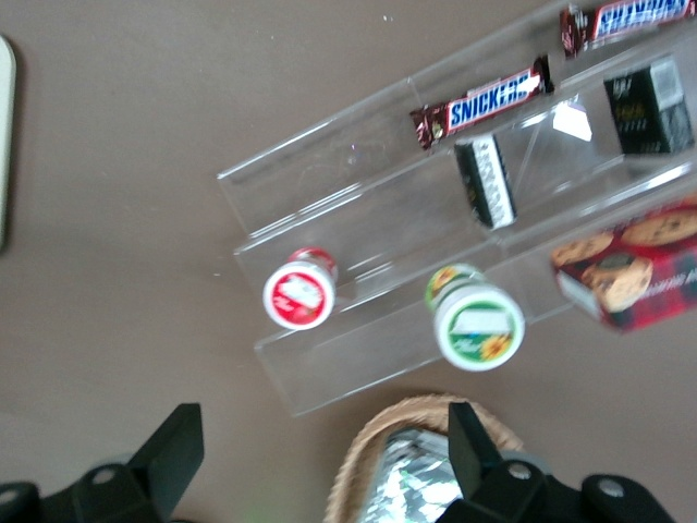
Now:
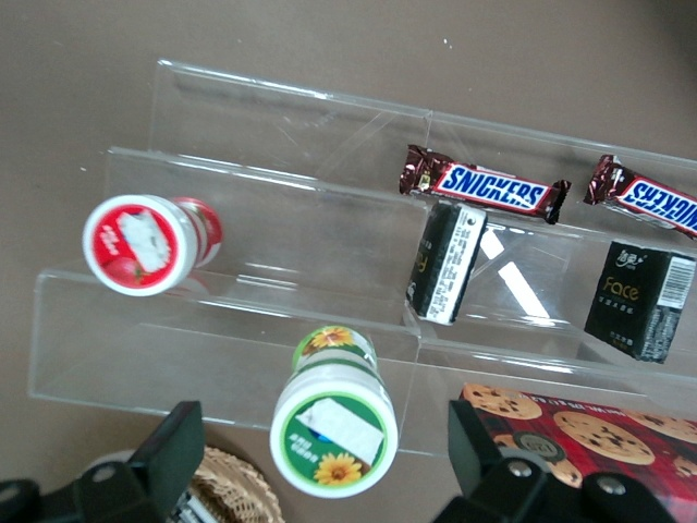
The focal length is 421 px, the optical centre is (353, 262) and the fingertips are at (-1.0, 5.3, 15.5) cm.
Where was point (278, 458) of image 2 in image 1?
[457, 359]
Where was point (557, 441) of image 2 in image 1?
[628, 252]
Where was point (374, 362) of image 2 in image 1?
[480, 275]
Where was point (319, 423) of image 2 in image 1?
[466, 328]
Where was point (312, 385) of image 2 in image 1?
[449, 310]
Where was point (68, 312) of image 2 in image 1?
[281, 360]
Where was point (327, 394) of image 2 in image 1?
[460, 310]
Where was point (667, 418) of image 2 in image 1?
out of view
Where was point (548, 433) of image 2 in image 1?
[620, 250]
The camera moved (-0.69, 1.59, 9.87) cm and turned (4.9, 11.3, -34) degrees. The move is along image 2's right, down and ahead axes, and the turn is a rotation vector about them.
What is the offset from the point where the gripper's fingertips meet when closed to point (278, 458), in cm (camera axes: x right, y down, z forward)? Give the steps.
Match in image 1: (457, 359)
Lens distortion: small
With the camera's turn undone = (457, 359) rotated by (-4.9, -11.3, 34) degrees = (296, 413)
Disparity in y = 413 - 458 = -45 px
Pixels from centre = 413 - 262 = 151 px
Depth = (focal length * move down - pixels from centre * move ahead) / disparity = (421 * 1.59 - 151 * 9.87) / (-45) = (669.39 - 1490.37) / (-45) = -820.98 / (-45) = 18.2 cm
Right of the camera = (x - centre x) * depth / focal length = (278 - 353) * 18.2 / 421 = -3.2 cm
Down from the camera = (y - centre y) * depth / focal length = (458 - 262) * 18.2 / 421 = 8.5 cm
Offset = (right, down, depth) - fingertips = (-3.2, 8.5, 18.2) - (-1.0, 5.3, 15.5) = (-2.2, 3.2, 2.7) cm
Between the fingers? no
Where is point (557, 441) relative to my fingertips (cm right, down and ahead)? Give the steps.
Match in image 1: (628, 252)
Lens distortion: small
With the camera's turn undone = (628, 252) rotated by (-4.9, -11.3, 34) degrees = (482, 406)
Disparity in x = 482 - 557 = -75 px
Pixels from centre = 482 - 353 = 129 px
Depth = (focal length * move right - pixels from centre * move ahead) / disparity = (421 * (-0.69) - 129 * 9.87) / (-75) = (-290.49 - 1273.23) / (-75) = -1563.72 / (-75) = 20.8 cm
Right of the camera: about 10.2 cm
Down from the camera: about 9.0 cm
Offset = (right, down, depth) - fingertips = (10.2, 9.0, 20.8) - (-1.0, 5.3, 15.5) = (11.2, 3.7, 5.3) cm
Between the fingers? no
